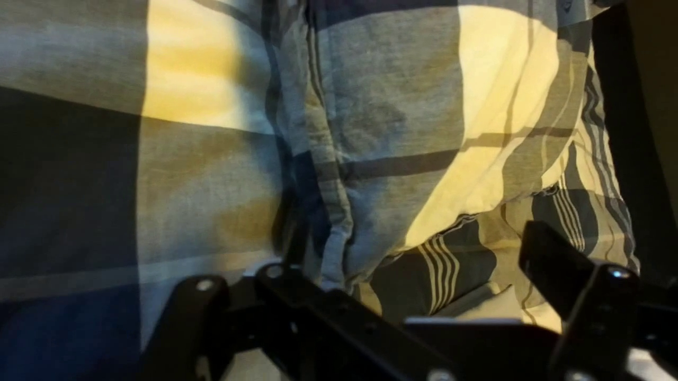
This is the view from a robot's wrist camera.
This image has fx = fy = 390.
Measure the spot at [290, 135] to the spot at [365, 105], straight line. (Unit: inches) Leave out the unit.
2.2

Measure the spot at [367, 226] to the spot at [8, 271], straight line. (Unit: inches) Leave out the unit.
5.9

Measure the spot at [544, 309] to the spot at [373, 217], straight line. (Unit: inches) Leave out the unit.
15.1

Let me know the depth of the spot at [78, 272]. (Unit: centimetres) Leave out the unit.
16.2

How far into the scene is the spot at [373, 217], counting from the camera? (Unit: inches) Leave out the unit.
7.8

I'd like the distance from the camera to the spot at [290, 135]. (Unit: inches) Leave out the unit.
9.1

